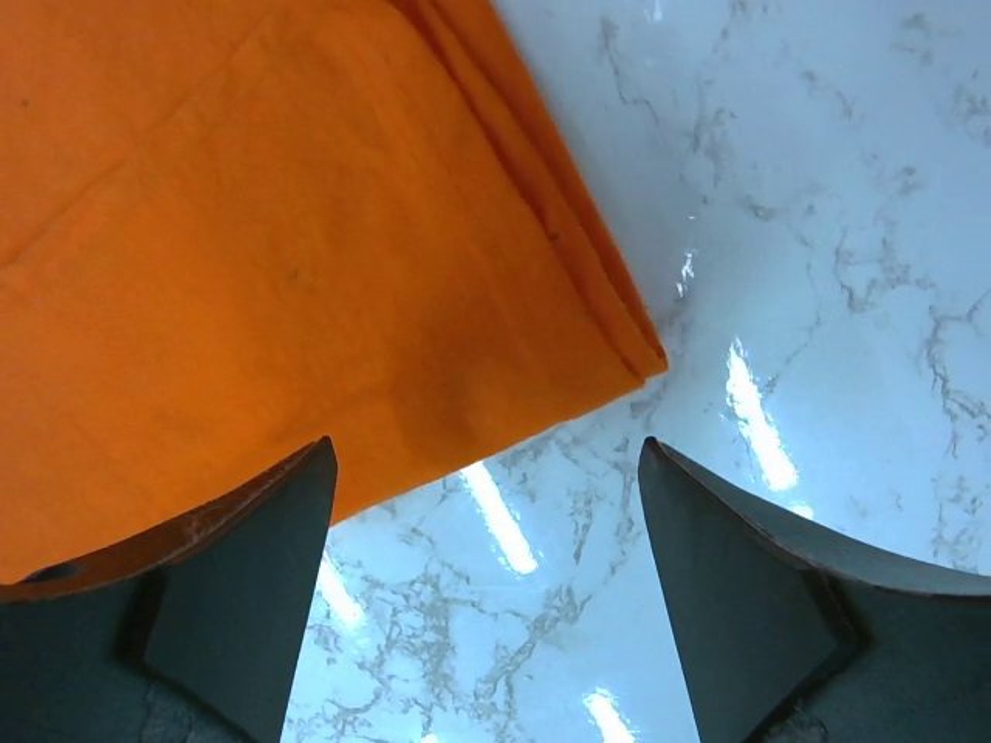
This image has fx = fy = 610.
The axial distance from the jaws to the orange cloth @ <298, 220> is 7.0 cm.
Relative to the jaws, the side-to-side position of the orange cloth @ <298, 220> is 5.5 cm left.
